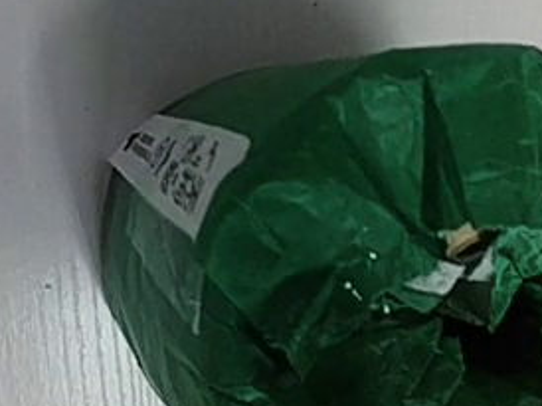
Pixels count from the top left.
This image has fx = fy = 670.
[INFO] closer one (the point at 469,109, the point at 74,119): The point at 469,109
[INFO] the point at 20,397 distance to camera: 19.8 cm
[INFO] the point at 2,349 depth estimate: 19.4 cm
[INFO] more distant of the point at 54,317 / the point at 256,224: The point at 54,317
